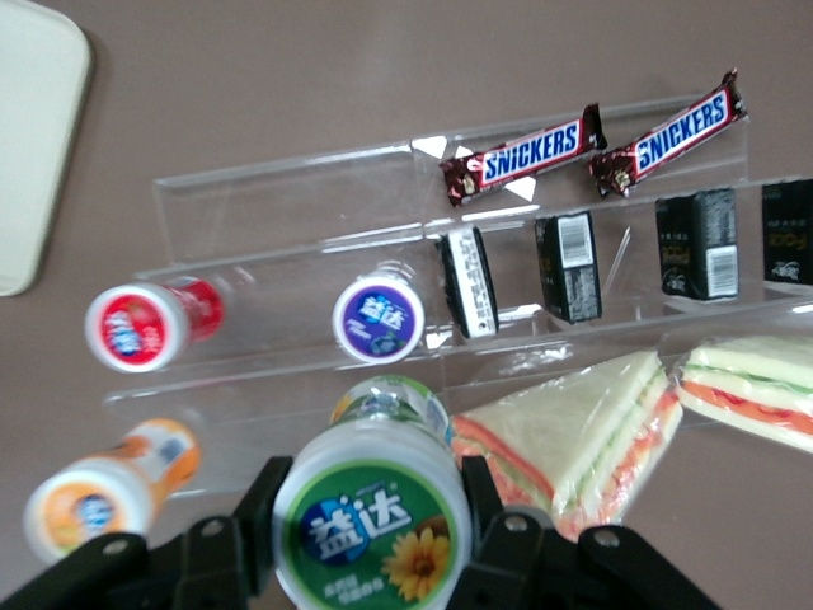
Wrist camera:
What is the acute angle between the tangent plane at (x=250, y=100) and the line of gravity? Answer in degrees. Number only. 90
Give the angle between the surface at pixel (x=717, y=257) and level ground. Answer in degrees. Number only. 3
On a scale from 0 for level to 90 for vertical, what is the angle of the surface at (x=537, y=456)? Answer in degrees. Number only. 81
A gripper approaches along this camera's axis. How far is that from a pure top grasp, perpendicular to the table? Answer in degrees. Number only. 7
